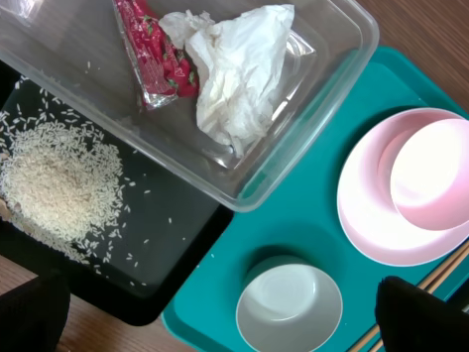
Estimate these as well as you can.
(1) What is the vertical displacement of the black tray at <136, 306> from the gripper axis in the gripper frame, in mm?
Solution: down: 238 millimetres
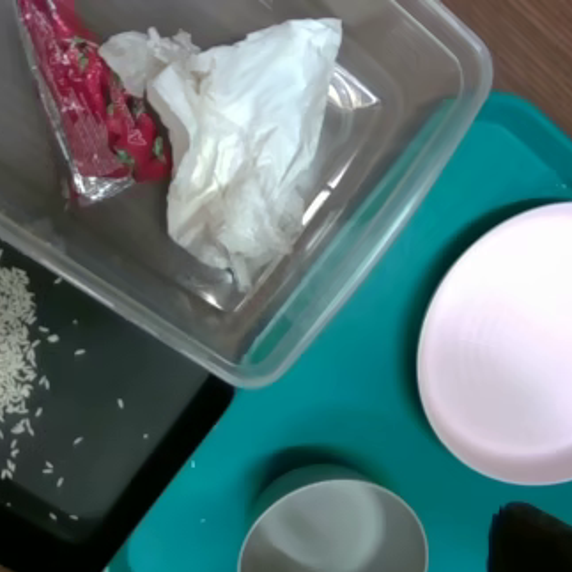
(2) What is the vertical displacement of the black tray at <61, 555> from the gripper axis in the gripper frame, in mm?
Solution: down: 239 millimetres
